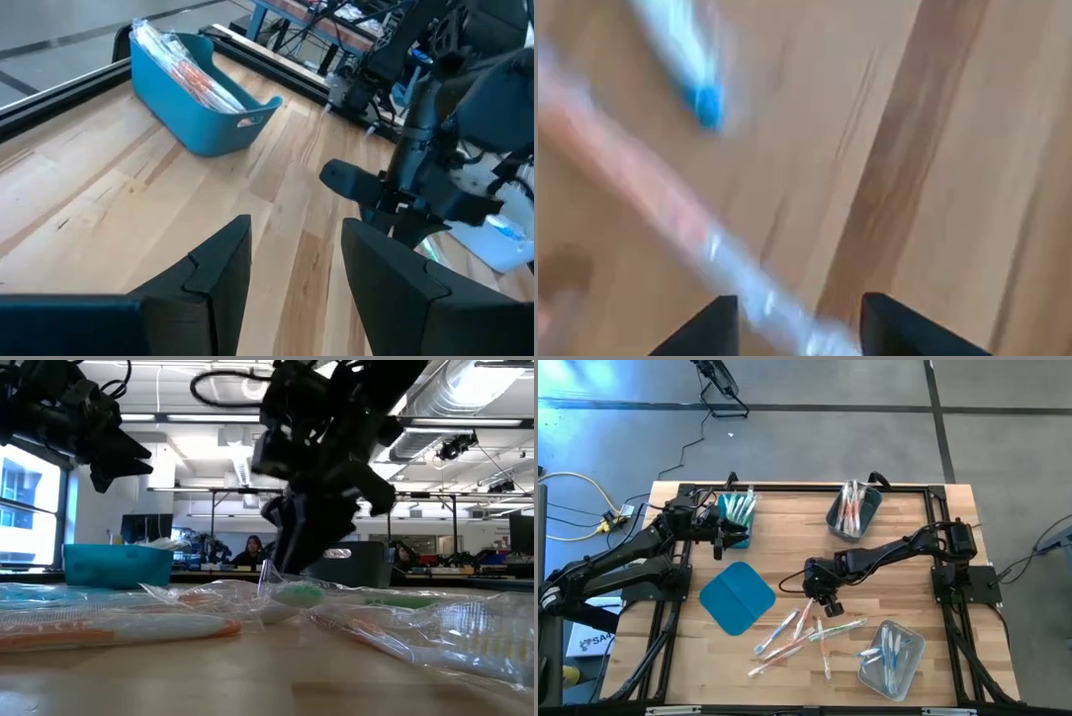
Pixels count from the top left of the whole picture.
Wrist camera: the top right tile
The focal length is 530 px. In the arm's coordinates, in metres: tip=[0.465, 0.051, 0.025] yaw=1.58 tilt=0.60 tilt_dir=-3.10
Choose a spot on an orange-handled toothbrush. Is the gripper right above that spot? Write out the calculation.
Orange-handled toothbrush: at (633, 173)
Going straight down, the gripper lands at: (801, 319)
Offset right in the image ≈ -0.045 m
Offset up in the image ≈ 0.038 m
Image right, in the arm's axes = (cos(yaw), sin(yaw)) = (cos(1.58), sin(1.58)) = (-0.009, 1.000)
Image up, in the arm's axes = (-sin(yaw), cos(yaw)) = (-1.000, -0.009)
Move = offset right · image right + offset up · image up = -0.045 · (-0.009, 1.000) + 0.038 · (-1.000, -0.009) = (-0.038, -0.045) m
Goal = tip + move = (0.465, 0.051) + (-0.038, -0.045) = (0.427, 0.006) m
Distance to move = √((-0.038)² + (-0.045)²) = 0.059 m
Lined up (within 0.02 m)? 0.059 ≥ 0.02, so no
